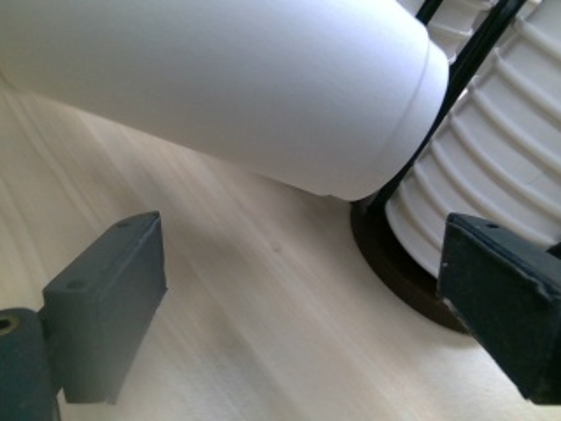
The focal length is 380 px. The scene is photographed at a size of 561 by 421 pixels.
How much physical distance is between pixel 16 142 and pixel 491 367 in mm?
239

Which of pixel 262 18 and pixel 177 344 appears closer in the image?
pixel 262 18

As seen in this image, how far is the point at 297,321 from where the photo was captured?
155mm

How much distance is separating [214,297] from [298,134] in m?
0.08

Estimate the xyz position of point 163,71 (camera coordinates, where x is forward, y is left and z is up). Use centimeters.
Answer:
(9.1, 2.8, 3.4)

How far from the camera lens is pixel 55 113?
0.19 meters

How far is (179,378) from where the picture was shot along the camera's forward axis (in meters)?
0.12

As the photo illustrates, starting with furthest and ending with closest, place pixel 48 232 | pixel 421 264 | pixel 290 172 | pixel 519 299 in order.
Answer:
pixel 421 264
pixel 48 232
pixel 290 172
pixel 519 299

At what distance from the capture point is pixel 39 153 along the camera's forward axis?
168mm

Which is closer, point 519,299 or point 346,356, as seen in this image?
point 519,299

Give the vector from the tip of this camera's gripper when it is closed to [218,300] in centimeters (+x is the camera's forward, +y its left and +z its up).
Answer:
(3.5, 3.0, -2.9)

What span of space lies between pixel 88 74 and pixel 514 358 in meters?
0.11

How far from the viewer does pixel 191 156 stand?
0.670ft

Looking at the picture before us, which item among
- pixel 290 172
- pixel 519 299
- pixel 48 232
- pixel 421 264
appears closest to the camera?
pixel 519 299

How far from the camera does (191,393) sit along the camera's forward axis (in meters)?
0.12

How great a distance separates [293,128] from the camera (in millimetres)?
102

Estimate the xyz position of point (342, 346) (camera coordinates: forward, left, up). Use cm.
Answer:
(15.5, -2.5, -5.5)

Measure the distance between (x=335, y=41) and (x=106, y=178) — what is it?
0.12 metres

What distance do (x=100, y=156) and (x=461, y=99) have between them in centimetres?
16.8

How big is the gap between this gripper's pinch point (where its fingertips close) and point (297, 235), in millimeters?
78

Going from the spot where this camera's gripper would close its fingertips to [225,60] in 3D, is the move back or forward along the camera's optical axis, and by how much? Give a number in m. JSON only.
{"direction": "back", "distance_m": 0.022}

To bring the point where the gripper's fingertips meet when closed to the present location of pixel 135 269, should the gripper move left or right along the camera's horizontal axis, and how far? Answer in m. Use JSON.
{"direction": "left", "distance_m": 0.035}

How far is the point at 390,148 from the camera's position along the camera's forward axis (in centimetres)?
10.8

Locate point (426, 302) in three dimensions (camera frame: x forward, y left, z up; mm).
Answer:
(178, -68, -43)

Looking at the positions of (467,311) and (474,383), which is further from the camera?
(474,383)

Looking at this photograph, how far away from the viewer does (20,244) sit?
0.14 meters
